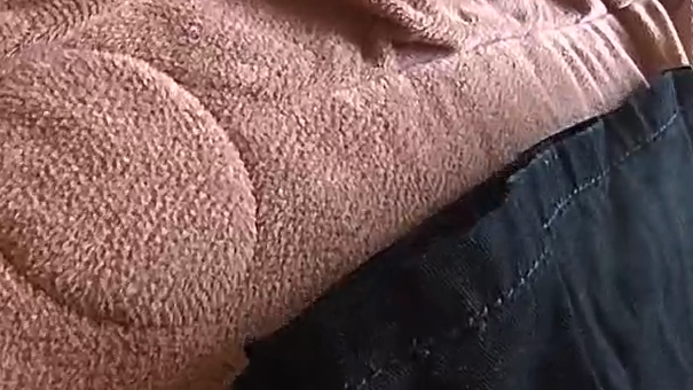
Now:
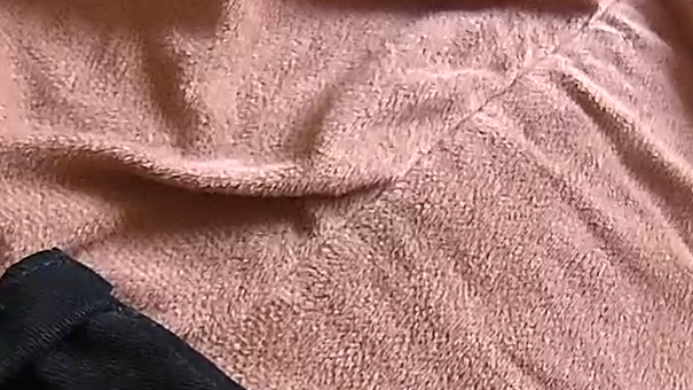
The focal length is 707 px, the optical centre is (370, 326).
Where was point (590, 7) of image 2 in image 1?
[584, 9]
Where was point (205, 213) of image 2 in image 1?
[295, 1]
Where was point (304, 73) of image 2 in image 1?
out of view
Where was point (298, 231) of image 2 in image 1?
[365, 55]
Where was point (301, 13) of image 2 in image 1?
out of view
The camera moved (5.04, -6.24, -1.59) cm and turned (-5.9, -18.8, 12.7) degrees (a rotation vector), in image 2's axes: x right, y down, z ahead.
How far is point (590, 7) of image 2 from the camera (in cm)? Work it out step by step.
In image 1: (584, 9)
Lens distortion: too large to triangulate
Estimated depth ≈ 21.6 cm
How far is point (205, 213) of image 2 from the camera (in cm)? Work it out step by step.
In image 1: (295, 1)
Lens distortion: too large to triangulate
Estimated depth ≈ 15.8 cm
